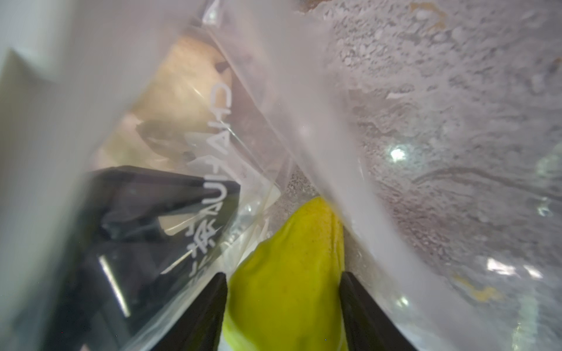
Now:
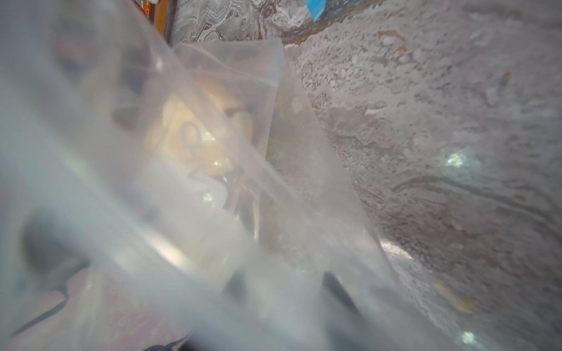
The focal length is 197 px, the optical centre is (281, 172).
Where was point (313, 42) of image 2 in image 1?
[325, 10]
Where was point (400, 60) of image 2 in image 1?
[436, 38]
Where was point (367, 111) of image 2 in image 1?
[389, 95]
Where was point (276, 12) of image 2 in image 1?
out of view
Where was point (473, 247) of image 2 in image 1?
[497, 239]
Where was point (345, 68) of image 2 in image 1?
[365, 43]
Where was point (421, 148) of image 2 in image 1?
[451, 137]
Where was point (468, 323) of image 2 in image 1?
[484, 312]
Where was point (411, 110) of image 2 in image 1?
[442, 96]
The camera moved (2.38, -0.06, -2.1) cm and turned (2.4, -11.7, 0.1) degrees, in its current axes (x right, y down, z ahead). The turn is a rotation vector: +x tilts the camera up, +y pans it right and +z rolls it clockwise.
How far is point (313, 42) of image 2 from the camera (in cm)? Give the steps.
Match in image 1: (325, 10)
Lens distortion: small, but non-square pixels can throw off triangulation
Estimated depth ≈ 11.9 cm
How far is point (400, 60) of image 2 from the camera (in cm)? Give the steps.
Match in image 1: (436, 38)
Lens distortion: small, but non-square pixels can throw off triangulation
Estimated depth ≈ 8.8 cm
